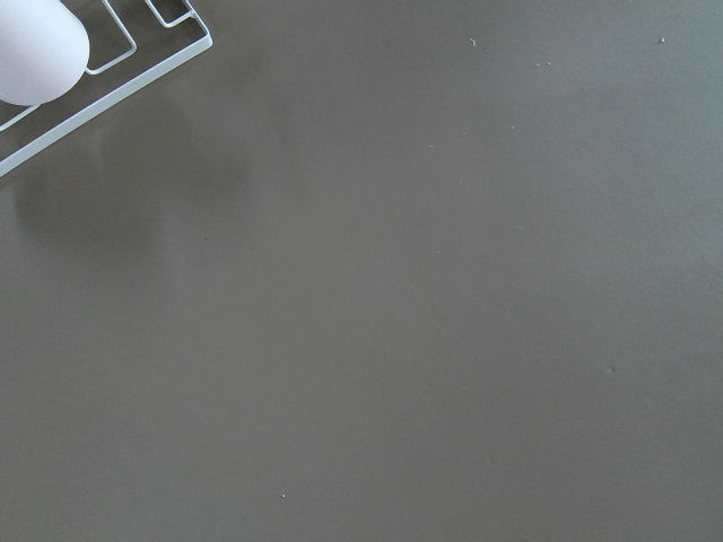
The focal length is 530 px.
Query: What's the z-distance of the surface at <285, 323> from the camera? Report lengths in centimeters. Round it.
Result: about 41 cm
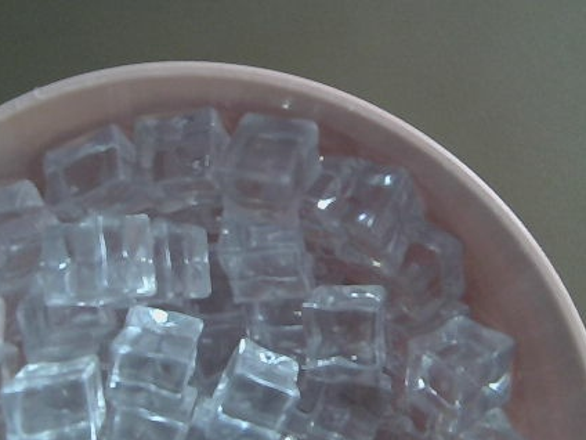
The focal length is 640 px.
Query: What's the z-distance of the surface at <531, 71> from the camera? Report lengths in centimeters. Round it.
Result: about 24 cm
